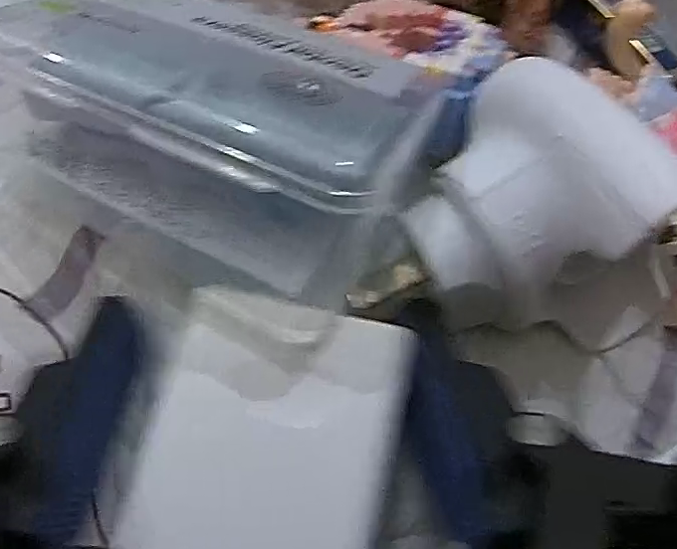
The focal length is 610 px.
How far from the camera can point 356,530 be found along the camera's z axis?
0.089m

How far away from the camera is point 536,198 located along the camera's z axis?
0.108 meters

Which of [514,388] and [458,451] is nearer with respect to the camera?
[458,451]

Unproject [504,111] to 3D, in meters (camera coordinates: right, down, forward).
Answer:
(0.034, -0.031, 0.117)

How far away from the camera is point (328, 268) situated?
104 millimetres

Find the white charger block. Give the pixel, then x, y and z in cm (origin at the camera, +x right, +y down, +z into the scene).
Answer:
[273, 471], at (-0.9, 3.1, 9.1)

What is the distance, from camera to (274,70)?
0.353 feet

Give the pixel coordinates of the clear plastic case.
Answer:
(194, 118)

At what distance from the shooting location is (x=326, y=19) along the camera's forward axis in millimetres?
151

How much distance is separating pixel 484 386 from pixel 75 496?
6.3 cm

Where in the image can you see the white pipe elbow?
(548, 186)

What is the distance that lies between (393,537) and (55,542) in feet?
0.198

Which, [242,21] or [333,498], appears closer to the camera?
[333,498]

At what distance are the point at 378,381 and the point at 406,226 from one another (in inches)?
1.26

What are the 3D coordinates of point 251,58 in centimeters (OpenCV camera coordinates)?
(-1.6, -4.0, 10.9)

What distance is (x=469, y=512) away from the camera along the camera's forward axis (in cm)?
7.7

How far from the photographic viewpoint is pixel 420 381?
0.102 meters

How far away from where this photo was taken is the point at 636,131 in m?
0.105

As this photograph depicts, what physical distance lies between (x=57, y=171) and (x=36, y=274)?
2.5 centimetres
